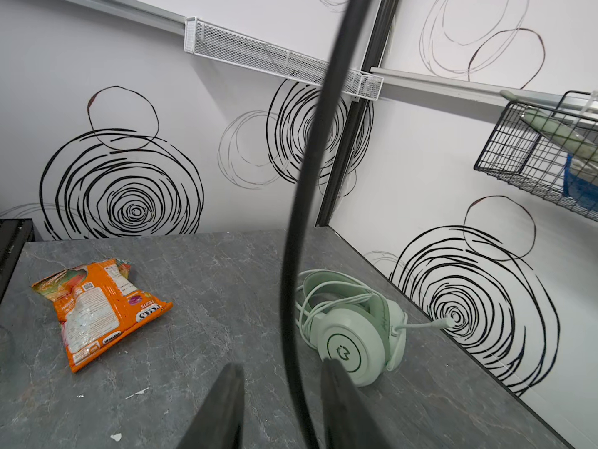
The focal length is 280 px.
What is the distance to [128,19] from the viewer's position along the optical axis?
18.01 inches

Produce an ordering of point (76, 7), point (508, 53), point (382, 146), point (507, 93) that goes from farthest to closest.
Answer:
point (382, 146) > point (508, 53) > point (76, 7) > point (507, 93)

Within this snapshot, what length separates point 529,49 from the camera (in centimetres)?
49.9

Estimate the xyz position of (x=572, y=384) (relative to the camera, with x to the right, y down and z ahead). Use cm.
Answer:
(42.9, 23.4, 47.9)

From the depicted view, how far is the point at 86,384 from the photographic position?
0.318 m

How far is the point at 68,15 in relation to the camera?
16.44 inches

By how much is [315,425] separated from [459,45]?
0.700m

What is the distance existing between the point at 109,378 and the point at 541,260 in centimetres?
67.7

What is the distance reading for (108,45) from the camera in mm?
460

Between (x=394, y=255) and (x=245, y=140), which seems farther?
(x=394, y=255)

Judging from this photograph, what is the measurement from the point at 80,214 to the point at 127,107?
9.19 inches

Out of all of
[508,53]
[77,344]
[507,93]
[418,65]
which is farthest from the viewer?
[418,65]

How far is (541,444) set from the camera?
436 millimetres

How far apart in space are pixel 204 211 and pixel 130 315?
1.169 ft

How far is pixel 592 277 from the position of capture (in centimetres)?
46.0

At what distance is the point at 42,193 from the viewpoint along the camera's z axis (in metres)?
0.505

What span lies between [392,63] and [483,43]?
214mm

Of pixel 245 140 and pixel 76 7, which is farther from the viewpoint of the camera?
pixel 245 140

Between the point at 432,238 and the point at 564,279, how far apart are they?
224mm

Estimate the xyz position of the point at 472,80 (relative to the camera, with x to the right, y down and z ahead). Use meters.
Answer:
(0.346, -0.272, 0.575)

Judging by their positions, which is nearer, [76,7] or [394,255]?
[76,7]

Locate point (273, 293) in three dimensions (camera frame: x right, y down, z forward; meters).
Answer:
(-0.053, 0.124, 0.544)

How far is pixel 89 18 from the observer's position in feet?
1.418
